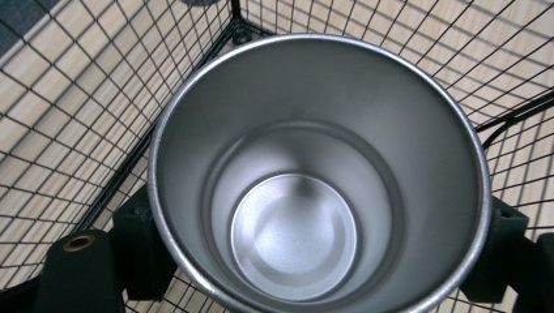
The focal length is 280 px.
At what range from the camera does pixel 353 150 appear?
0.101m

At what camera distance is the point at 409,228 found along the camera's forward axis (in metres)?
0.080

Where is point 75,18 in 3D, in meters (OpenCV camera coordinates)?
(-0.163, -0.111, 0.226)

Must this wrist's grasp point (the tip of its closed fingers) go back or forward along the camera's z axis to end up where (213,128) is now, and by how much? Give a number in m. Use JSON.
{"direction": "back", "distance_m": 0.029}

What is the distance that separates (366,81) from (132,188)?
0.547 feet

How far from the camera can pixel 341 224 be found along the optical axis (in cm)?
10.5

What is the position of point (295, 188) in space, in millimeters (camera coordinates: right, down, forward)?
(7, 13, 112)

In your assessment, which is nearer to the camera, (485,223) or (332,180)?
(485,223)

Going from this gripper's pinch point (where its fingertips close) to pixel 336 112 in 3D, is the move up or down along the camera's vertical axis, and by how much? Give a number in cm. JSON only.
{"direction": "up", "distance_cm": 2.2}

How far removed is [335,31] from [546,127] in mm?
185

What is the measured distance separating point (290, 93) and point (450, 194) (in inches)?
2.07

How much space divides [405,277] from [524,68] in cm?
26.8

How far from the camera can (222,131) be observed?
0.291ft

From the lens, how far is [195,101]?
73 millimetres

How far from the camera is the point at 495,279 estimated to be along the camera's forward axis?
0.223ft

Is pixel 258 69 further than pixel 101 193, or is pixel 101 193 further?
pixel 101 193

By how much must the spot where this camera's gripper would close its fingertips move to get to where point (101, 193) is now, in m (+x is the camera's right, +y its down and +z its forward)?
(-0.123, 0.016, 0.068)

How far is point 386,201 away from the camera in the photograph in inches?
3.66

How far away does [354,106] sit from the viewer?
9.0cm

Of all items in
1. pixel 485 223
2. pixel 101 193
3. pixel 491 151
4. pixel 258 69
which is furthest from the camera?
pixel 491 151

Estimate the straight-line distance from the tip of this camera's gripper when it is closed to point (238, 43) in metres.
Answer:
0.151

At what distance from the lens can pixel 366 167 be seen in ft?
0.326

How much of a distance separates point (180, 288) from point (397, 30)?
26.1cm

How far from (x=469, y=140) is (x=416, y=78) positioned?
0.066ft

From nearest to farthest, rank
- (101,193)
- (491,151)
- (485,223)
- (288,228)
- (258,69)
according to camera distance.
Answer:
(485,223) → (258,69) → (288,228) → (101,193) → (491,151)

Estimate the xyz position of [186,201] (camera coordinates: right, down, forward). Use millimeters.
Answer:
(-24, 12, 75)

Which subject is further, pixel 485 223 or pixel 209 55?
pixel 209 55
